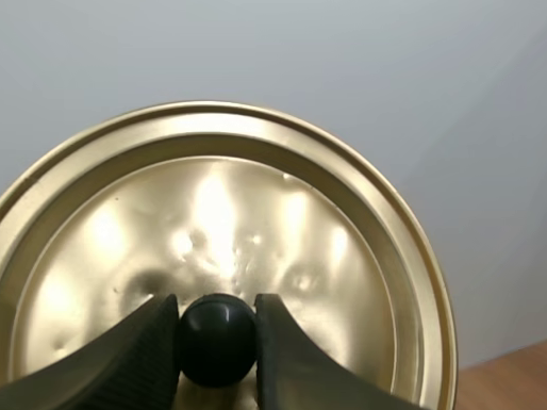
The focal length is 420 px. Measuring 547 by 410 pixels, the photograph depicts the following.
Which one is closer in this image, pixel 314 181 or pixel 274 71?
pixel 314 181

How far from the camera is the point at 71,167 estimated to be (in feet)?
0.501

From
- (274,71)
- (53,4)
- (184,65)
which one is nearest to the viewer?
(53,4)

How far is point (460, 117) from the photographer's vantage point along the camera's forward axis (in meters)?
0.547

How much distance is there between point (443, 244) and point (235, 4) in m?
0.432

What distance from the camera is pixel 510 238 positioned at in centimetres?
64.8

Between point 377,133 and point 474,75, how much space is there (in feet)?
0.502

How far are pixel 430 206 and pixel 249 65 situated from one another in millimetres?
321

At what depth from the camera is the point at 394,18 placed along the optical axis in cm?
46.9

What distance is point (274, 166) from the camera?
173 mm

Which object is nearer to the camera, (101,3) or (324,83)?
(101,3)

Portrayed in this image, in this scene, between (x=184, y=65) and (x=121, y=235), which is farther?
(x=184, y=65)

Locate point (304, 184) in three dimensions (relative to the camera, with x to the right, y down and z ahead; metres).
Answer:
(0.013, -0.008, 0.172)

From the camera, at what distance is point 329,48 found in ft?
1.484

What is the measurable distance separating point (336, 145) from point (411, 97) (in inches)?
15.18

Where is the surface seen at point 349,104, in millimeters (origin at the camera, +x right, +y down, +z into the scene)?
(88, -116, 484)

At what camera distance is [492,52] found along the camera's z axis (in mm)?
532

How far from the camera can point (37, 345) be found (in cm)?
14.2

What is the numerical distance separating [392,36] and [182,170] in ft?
1.297

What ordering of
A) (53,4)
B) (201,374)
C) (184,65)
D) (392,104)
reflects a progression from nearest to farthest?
(201,374)
(53,4)
(184,65)
(392,104)

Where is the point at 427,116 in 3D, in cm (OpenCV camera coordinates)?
(19.4, -11.2, 52.8)

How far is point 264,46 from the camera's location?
1.397 feet

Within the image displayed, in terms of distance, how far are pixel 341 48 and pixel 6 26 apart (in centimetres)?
32.2
